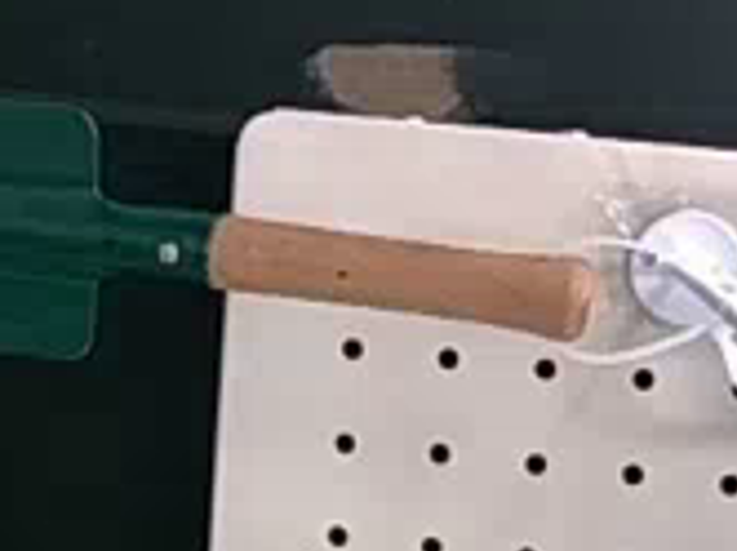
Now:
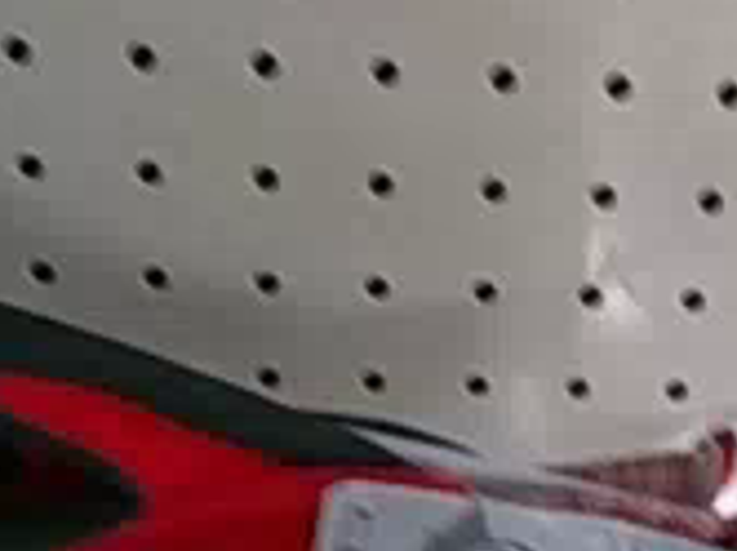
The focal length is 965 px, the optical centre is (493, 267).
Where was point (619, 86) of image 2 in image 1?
out of view
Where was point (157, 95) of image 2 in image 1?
out of view
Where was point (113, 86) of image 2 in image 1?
out of view
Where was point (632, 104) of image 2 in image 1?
out of view
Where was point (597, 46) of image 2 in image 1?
out of view
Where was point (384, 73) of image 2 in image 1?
out of view
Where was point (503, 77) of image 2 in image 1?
out of view
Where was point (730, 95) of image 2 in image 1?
out of view
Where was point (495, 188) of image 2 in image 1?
out of view
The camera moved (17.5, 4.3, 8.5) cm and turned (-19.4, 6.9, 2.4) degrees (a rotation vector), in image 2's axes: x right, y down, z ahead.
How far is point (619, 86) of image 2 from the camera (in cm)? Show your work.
Same point in image 1: out of view, so can't triangulate
Estimated depth ≈ 24.5 cm
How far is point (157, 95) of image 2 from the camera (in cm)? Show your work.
Same point in image 1: out of view, so can't triangulate
Estimated depth ≈ 23.4 cm
